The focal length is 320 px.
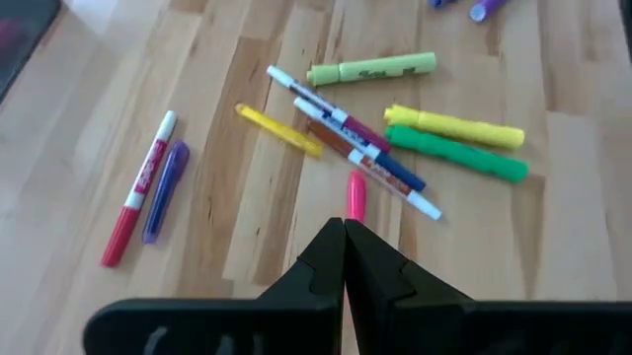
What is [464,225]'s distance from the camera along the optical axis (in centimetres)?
26.4

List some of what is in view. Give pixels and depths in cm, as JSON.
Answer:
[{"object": "pink marker", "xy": [355, 198], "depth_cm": 26.2}]

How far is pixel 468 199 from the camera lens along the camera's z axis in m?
0.272

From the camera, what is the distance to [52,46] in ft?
1.006

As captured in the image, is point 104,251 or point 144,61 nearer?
point 104,251

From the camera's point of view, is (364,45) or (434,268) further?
(364,45)

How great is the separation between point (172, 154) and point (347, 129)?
0.491 feet

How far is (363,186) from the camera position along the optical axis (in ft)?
0.880

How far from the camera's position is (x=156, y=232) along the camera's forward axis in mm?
250

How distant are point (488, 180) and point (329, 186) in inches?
5.49

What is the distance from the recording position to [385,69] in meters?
0.298

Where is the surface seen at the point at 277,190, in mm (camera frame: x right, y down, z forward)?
(-34, 8, 268)

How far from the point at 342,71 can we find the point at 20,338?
0.322 metres

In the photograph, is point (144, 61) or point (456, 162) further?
point (144, 61)

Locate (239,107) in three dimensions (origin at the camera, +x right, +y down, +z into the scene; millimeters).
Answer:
(-71, -66, 288)

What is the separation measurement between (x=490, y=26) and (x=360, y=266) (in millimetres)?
362

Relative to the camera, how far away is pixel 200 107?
0.291 m

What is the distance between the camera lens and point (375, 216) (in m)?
0.264
